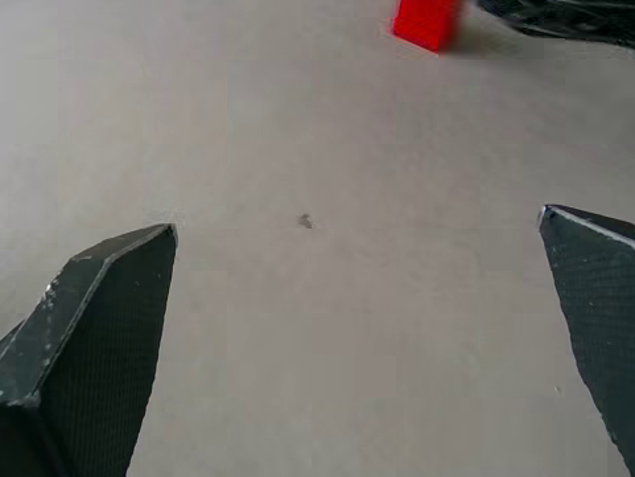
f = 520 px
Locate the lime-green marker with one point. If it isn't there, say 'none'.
none
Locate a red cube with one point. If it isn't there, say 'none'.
column 431, row 3
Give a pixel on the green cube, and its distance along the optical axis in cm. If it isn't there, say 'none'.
none
